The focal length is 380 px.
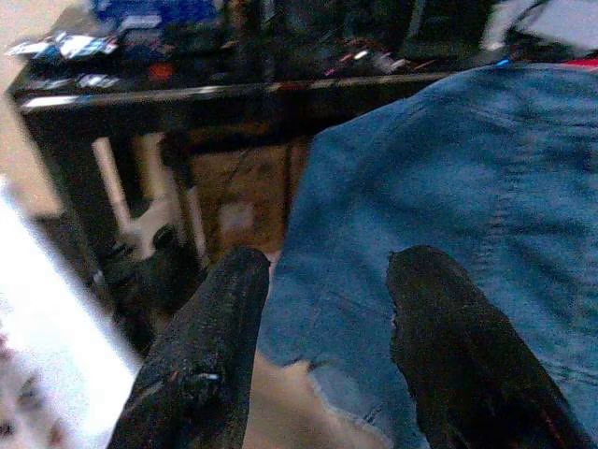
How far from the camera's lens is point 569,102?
0.695 feet

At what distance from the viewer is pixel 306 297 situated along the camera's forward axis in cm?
41.2

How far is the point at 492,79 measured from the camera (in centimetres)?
23.9

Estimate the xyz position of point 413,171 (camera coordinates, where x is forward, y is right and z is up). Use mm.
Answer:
(299, 92, 39)

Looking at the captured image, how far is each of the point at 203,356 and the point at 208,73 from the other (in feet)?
2.228

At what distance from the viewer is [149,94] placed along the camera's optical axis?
1.900 ft

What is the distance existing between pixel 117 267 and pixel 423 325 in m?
0.905

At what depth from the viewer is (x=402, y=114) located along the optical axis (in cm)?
28.8

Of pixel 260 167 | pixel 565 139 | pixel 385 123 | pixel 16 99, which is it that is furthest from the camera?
pixel 260 167

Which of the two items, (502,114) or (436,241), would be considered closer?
(502,114)

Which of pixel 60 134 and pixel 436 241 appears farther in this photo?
pixel 60 134

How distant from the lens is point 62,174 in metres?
0.660

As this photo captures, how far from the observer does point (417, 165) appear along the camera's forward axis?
295mm

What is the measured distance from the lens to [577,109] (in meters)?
0.211

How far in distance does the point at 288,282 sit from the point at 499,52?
30.10 inches

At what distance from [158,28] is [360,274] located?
81.6 cm

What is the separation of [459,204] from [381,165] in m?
0.069

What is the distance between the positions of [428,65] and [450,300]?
760mm

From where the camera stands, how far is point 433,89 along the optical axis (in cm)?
27.4

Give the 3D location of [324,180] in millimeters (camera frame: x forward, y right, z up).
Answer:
(360, 27, 39)

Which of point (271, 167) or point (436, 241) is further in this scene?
point (271, 167)

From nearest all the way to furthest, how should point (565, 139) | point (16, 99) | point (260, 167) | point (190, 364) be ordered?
point (190, 364)
point (565, 139)
point (16, 99)
point (260, 167)

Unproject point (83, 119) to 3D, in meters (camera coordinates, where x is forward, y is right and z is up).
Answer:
(0.575, -0.321, 0.154)
